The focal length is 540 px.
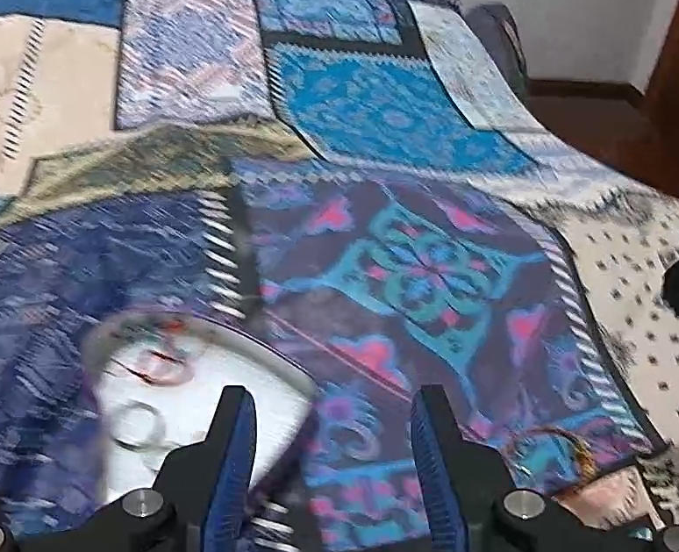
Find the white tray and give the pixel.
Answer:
(194, 395)

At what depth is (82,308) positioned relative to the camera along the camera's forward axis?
0.777ft

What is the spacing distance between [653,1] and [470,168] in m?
1.93

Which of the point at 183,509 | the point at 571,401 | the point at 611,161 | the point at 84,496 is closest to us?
the point at 183,509

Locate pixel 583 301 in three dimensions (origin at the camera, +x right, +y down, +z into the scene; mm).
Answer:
(151, 16, 310)

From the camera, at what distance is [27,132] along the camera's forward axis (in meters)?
0.43

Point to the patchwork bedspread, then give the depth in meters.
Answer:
[404, 263], 0.290 meters

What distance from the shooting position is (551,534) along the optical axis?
6.9cm

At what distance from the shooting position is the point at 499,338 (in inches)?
10.91

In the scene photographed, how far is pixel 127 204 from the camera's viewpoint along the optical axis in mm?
284

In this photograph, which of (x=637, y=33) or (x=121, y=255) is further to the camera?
(x=637, y=33)

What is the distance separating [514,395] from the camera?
265 mm

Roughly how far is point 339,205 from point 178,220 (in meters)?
0.09

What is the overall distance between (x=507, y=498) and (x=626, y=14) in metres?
2.22

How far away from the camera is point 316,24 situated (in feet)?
2.07

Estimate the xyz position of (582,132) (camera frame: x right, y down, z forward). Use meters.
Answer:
(0.864, -0.506, 1.738)

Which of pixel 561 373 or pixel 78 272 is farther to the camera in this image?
pixel 561 373

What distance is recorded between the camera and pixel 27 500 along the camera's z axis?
0.592 ft

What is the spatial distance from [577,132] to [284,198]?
1723 millimetres
